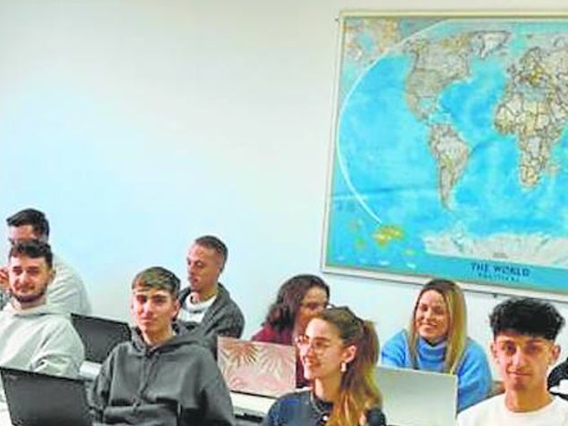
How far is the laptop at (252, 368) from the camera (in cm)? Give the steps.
Opposite edges: (218, 363), (296, 373)
True size: about 29.5 cm
Size in pixels = sqrt((296 - 218)^2 + (373 - 363)^2) = 79 px
Focal length: about 1340 px
Depth = focal length * true size / size in pixels = 1340 * 29.5 / 79 = 500.4 cm
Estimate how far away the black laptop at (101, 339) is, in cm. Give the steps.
Opposite edges: (75, 329), (131, 329)
True size: about 23.2 cm
Size in pixels = 131 - 75 = 56 px
Depth = focal length * true size / size in pixels = 1340 * 23.2 / 56 = 555.1 cm
